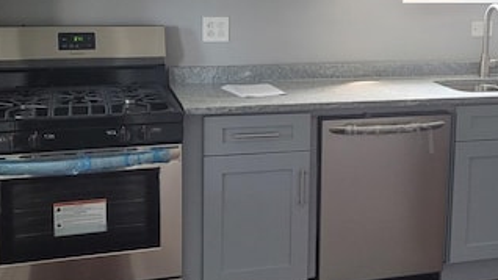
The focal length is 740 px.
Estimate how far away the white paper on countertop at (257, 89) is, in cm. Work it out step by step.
Endpoints: (224, 91), (282, 89)
Real size ≈ 24.6 cm
Size in the image = √((282 - 224)² + (91 - 89)²) = 58 px
Distance = focal length × real size / size in the image = 740 × 24.6 / 58 = 313.9 cm
